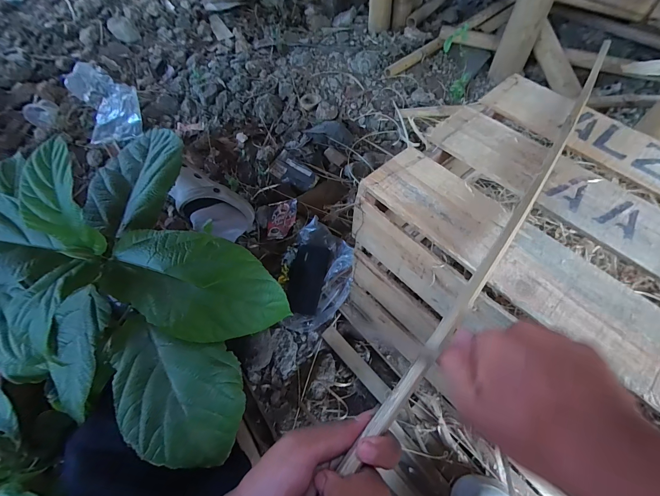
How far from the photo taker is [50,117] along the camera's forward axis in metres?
0.885

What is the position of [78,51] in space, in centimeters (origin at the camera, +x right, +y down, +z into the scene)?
(-82.9, -64.5, 102.9)

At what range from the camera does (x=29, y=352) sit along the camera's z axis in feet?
1.191

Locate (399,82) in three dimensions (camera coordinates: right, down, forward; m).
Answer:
(0.232, -0.550, 1.043)

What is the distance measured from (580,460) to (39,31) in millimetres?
1633

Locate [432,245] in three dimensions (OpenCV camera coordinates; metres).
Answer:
(0.114, -0.003, 0.346)

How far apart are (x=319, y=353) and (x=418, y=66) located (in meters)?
0.990

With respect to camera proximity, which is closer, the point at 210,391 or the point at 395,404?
the point at 395,404

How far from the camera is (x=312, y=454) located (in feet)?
0.690

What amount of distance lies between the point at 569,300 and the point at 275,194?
664 millimetres

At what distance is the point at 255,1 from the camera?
1194 mm

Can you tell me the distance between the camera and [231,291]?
365 millimetres

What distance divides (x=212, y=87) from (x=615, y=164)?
40.02 inches

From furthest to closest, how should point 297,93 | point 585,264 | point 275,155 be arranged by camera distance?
point 297,93, point 275,155, point 585,264

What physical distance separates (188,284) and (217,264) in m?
0.036

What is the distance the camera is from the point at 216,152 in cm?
87.9

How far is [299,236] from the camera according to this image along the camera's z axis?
0.763 metres

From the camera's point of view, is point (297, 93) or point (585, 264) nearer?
point (585, 264)

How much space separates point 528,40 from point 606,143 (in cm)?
71.7

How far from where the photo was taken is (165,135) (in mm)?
475

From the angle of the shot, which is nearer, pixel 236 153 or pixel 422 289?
pixel 422 289

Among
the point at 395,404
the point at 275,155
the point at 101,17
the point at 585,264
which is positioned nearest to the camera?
the point at 395,404

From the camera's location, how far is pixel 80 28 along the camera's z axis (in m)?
1.080
